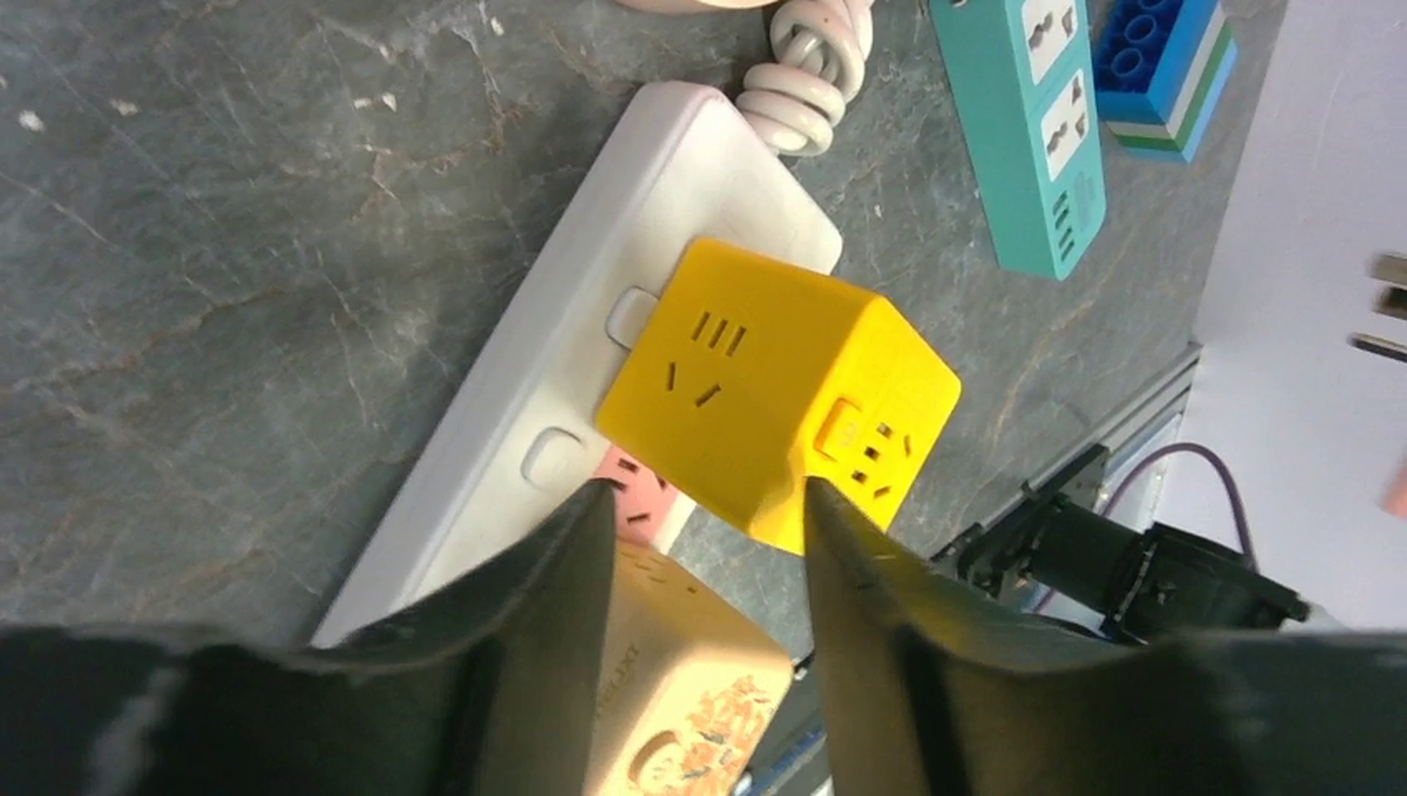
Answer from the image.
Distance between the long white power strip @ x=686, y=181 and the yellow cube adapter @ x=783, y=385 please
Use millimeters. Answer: 62 millimeters.
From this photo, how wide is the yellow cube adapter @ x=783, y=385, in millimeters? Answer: 57 millimeters.
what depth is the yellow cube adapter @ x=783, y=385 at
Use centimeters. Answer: 15.5 centimeters.
